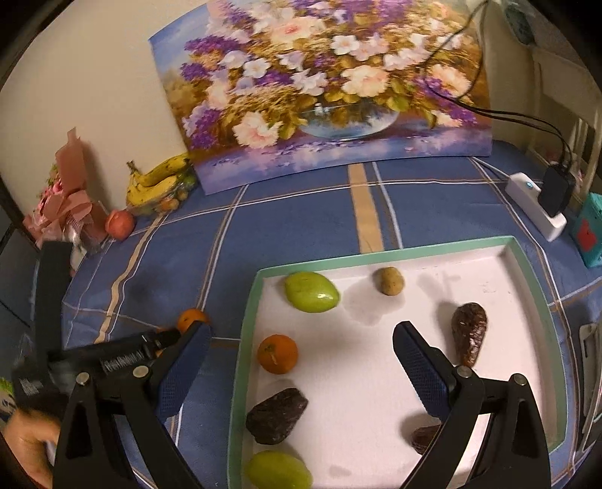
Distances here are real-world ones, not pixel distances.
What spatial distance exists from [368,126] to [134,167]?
0.548m

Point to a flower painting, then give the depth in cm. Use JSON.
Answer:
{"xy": [324, 86], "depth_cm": 29.0}

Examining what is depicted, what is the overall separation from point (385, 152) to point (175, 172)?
42.1 cm

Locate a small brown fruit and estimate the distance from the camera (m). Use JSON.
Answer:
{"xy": [390, 281], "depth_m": 0.200}

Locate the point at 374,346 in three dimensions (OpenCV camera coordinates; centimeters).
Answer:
(6.5, 7.7, 18.4)

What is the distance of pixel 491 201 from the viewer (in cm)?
24.1

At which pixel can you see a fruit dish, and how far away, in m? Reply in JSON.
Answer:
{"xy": [156, 180], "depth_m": 0.433}

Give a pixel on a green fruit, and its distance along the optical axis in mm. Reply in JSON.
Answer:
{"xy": [311, 291], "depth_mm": 200}

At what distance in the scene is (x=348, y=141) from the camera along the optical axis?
0.345 metres

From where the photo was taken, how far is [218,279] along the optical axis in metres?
0.284

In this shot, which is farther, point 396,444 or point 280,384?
point 280,384

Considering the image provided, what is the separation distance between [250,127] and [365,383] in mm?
403

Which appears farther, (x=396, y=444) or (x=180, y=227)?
(x=180, y=227)

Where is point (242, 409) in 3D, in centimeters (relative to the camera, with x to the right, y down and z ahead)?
(-4.9, 12.8, 16.1)

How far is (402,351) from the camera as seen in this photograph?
9.5cm

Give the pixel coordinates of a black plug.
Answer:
[555,190]

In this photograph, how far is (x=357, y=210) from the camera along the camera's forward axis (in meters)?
0.287

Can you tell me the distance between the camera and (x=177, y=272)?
0.316 metres

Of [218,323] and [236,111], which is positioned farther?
[236,111]

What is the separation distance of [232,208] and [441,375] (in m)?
0.375

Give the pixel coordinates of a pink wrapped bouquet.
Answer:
[68, 203]

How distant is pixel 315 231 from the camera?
0.937ft

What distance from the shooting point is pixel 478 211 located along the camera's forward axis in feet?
0.777
